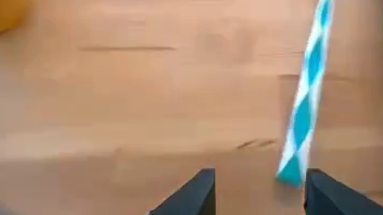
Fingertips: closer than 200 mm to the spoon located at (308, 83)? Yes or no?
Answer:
Yes
